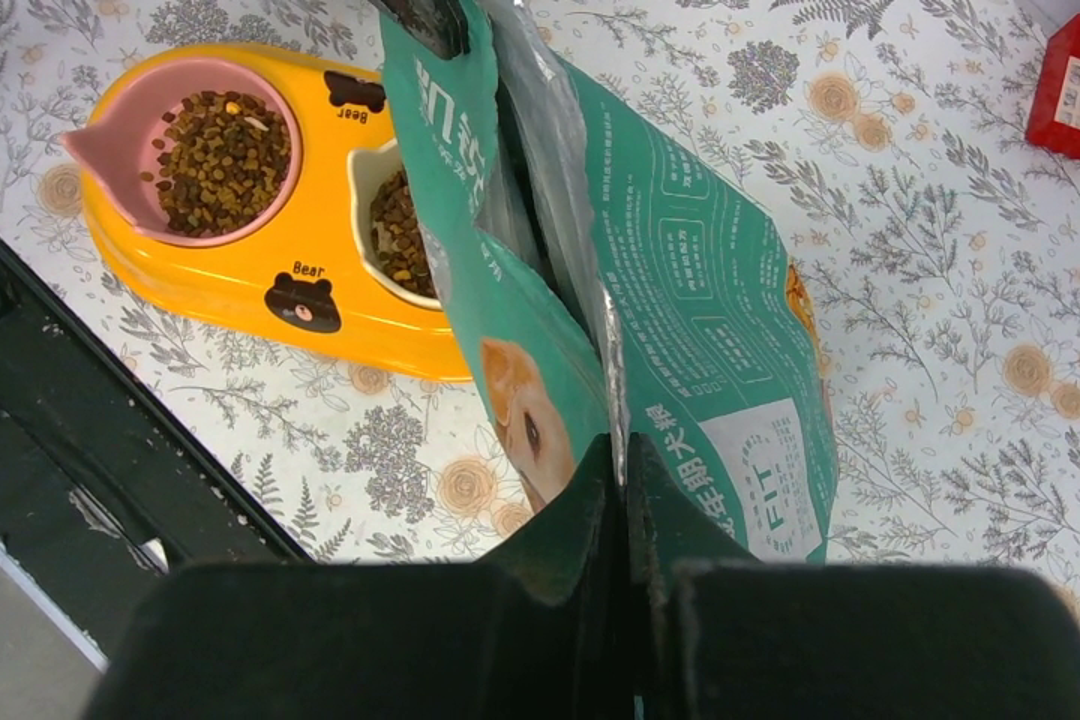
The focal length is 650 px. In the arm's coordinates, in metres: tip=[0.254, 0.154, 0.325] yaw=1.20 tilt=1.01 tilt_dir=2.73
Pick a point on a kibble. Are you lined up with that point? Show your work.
Kibble: pixel (398, 236)
Where the gripper would land if lowered vertically: (596, 453)
Error right in the picture ≈ -0.135 m
Error up in the picture ≈ 0.144 m
Picture right, in the arm's axes = (cos(yaw), sin(yaw)) = (cos(1.20), sin(1.20)) = (0.362, 0.932)
Picture up, in the arm's axes = (-sin(yaw), cos(yaw)) = (-0.932, 0.362)
Move = error right × picture right + error up × picture up = -0.135 × (0.362, 0.932) + 0.144 × (-0.932, 0.362) = (-0.183, -0.074) m
Goal = tip + move = (0.254, 0.154) + (-0.183, -0.074) = (0.071, 0.080) m
Distance to move = √((-0.183)² + (-0.074)²) = 0.197 m
Lined up (within 0.02 m)? 0.197 ≥ 0.02, so no
